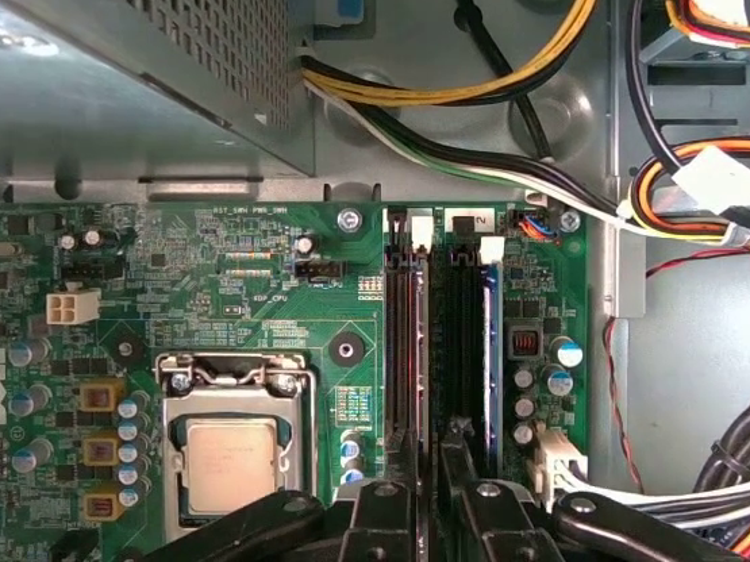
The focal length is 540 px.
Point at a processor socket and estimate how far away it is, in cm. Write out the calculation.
Position in the image: (229, 447)
Edge pixels: (162, 448), (316, 438)
Size in pixels = sqrt((316 - 162)**2 + (448 - 438)**2) = 154 px
Real size ~ 5.1 cm
Depth = focal length * real size / size in pixels = 540 * 5.1 / 154 = 17.9 cm
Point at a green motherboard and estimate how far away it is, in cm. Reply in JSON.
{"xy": [234, 253], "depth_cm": 18.0}
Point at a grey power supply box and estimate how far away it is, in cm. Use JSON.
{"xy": [126, 35], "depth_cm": 6.0}
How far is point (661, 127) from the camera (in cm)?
18.0
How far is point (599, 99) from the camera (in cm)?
18.5
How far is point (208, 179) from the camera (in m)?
0.183
